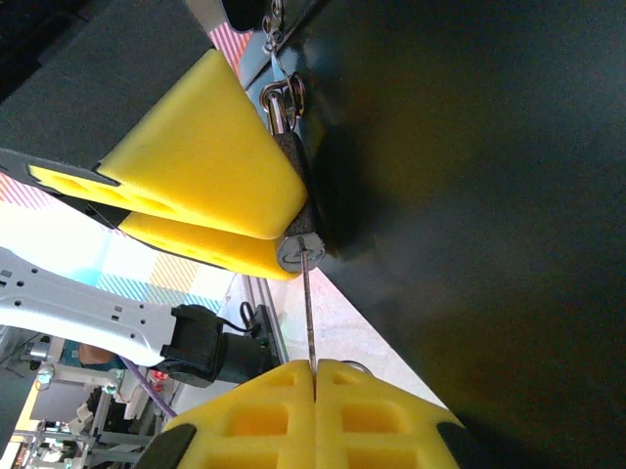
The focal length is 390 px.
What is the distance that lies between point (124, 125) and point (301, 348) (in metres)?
0.409

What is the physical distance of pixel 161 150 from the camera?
0.078 metres

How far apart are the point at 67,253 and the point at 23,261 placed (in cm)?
38.9

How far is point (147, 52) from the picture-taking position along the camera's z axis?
8.4 centimetres

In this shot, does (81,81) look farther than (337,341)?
No

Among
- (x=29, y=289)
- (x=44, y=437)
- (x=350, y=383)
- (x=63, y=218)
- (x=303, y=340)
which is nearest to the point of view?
(x=350, y=383)

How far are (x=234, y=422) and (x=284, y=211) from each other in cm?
4.6

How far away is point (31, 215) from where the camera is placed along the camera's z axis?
0.663 metres

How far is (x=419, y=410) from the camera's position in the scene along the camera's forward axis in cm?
6.7

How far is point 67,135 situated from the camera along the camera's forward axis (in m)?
0.078

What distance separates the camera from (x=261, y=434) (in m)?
0.074

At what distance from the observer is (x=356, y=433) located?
2.49 inches

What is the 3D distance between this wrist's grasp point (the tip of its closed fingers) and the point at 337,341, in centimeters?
30.9

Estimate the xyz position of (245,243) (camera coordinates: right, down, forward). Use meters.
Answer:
(-0.017, 0.002, 0.103)

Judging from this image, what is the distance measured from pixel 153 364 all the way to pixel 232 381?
111 millimetres

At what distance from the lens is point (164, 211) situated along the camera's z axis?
0.085m

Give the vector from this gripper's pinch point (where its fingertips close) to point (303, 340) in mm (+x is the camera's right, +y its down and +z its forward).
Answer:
(-7, 90, 365)

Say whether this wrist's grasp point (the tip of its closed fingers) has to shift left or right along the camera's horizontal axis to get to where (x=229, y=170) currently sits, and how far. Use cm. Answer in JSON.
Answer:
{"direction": "left", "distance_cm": 1.9}

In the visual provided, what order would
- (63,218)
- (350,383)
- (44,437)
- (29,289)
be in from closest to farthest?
(350,383), (29,289), (63,218), (44,437)

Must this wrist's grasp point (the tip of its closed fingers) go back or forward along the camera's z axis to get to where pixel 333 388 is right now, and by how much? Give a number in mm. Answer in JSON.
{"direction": "back", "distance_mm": 17}

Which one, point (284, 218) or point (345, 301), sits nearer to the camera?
point (284, 218)

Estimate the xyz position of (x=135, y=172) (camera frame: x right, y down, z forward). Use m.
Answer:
(-0.035, -0.013, 0.077)

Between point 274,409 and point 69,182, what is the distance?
0.216ft

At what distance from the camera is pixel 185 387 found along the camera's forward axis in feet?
2.872

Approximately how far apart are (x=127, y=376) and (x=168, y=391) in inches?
15.44

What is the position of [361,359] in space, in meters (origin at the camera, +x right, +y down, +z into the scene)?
(0.048, 0.112, 0.348)

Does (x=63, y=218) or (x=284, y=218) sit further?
(x=63, y=218)
